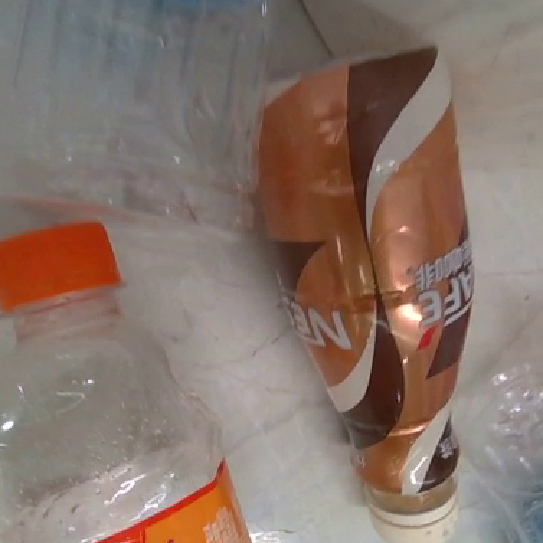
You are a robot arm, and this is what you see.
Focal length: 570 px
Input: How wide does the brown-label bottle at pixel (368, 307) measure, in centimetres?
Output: about 5.4 cm
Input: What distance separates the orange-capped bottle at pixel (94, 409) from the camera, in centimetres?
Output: about 13.1 cm
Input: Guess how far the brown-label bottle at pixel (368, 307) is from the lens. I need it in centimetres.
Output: about 15.3 cm
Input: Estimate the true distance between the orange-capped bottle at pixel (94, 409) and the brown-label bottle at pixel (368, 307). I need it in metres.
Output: about 0.074 m
